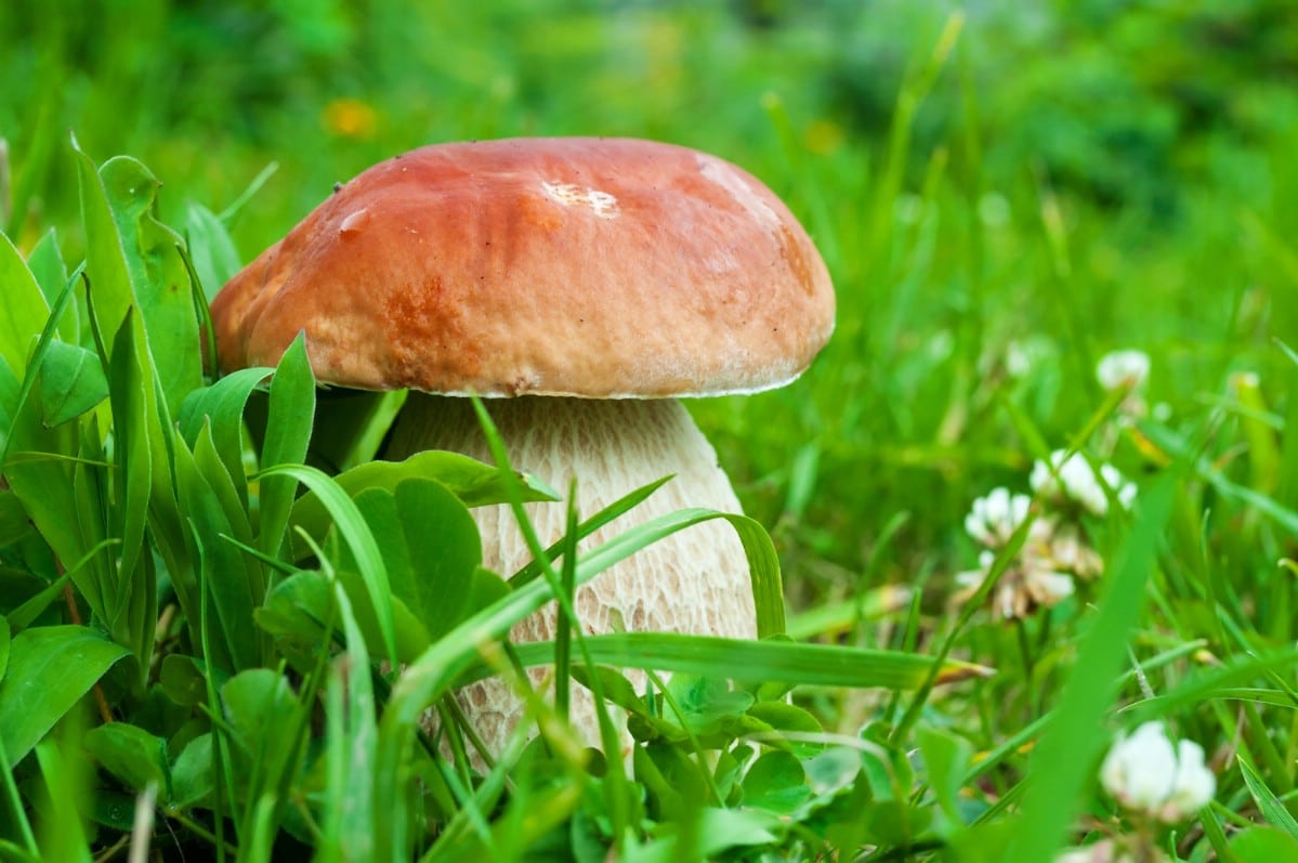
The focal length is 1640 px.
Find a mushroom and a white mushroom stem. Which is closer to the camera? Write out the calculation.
Mushroom: at (554, 345), depth ≈ 29.1 cm
White mushroom stem: at (602, 478), depth ≈ 33.5 cm
Depths: 29.1 < 33.5
Closer to the camera: mushroom
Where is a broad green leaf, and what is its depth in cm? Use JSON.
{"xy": [754, 659], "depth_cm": 25.3}
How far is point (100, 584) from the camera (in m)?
0.28
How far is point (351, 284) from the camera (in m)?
0.30
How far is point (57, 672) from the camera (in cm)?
27.3
